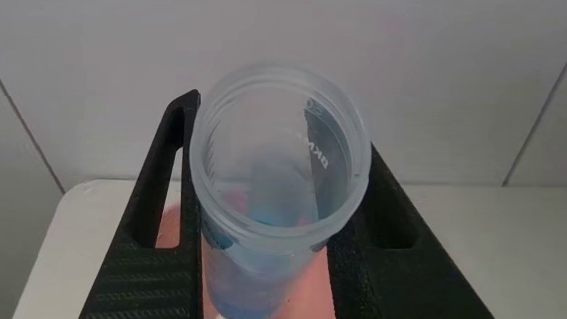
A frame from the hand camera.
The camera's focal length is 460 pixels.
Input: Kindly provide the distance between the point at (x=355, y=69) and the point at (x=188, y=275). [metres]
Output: 0.266 metres
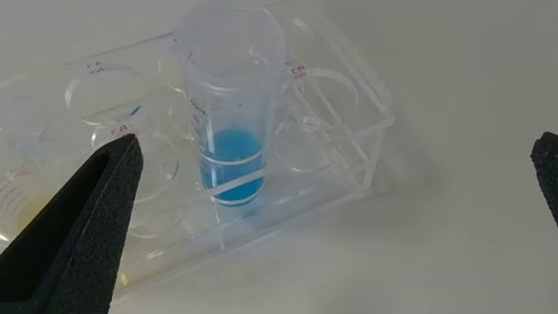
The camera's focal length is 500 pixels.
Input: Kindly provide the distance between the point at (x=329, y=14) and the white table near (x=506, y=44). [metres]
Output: 0.119 metres
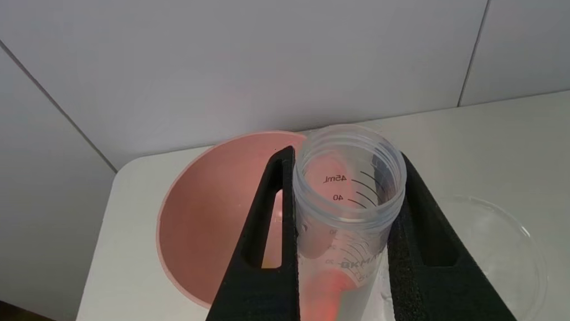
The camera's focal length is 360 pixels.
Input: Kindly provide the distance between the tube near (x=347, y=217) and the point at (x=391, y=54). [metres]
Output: 0.275 metres
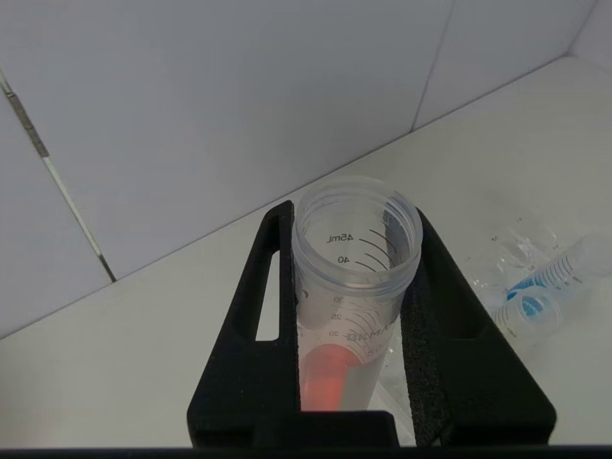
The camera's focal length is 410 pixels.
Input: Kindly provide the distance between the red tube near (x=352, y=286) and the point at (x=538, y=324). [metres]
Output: 0.352 metres
